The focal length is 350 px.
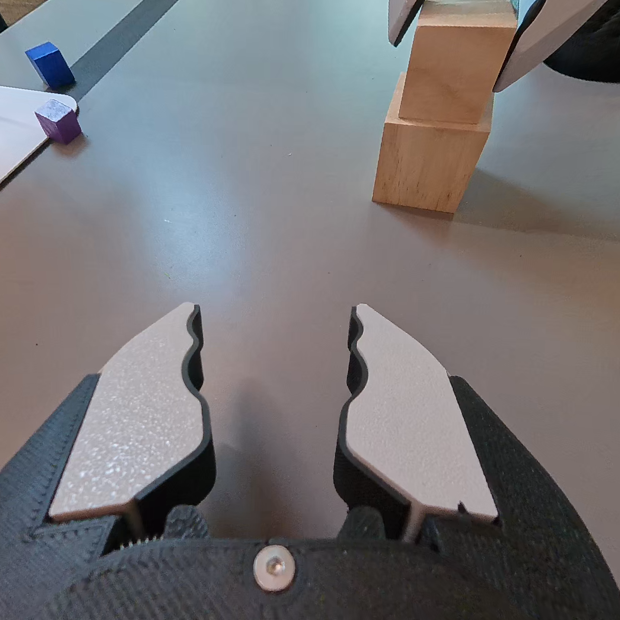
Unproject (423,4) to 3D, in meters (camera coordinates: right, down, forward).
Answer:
(0.049, -0.135, 0.170)

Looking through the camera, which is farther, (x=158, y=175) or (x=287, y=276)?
(x=158, y=175)

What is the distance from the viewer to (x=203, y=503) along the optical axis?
13.8 centimetres

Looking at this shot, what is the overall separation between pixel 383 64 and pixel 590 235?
0.223m

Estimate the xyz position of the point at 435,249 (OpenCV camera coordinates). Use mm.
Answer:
(70, -34, 212)

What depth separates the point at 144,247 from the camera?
21.5cm

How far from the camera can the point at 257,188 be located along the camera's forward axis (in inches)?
9.57

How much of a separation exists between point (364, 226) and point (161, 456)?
0.186m

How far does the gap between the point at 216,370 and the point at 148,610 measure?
13.3 centimetres

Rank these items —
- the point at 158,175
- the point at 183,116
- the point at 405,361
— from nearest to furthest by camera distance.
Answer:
1. the point at 405,361
2. the point at 158,175
3. the point at 183,116

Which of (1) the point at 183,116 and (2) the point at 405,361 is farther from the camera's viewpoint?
(1) the point at 183,116

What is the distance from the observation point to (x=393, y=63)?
1.062 feet

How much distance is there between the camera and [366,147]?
263mm

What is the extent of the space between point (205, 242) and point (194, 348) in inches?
5.32

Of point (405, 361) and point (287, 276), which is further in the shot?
point (287, 276)

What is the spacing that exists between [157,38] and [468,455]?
0.478 m

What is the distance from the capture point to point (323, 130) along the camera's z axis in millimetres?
276

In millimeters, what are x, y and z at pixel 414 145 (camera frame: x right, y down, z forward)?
(53, -86, 197)

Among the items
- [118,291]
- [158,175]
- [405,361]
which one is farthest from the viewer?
[158,175]

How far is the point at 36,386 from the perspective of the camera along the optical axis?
0.165 meters

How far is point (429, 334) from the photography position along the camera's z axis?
18.1 cm

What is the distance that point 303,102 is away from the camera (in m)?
0.297

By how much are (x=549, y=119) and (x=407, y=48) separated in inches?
5.68
